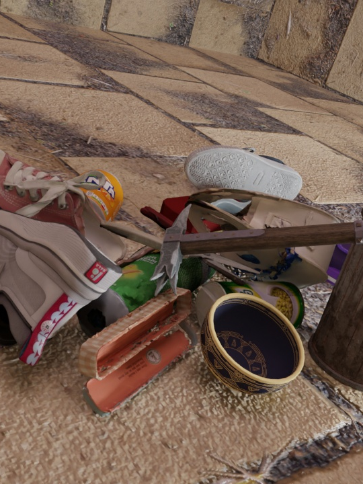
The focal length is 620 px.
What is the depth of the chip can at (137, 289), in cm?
73.2
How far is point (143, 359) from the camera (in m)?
0.604
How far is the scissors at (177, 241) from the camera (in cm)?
75.0
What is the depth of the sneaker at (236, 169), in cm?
109.0
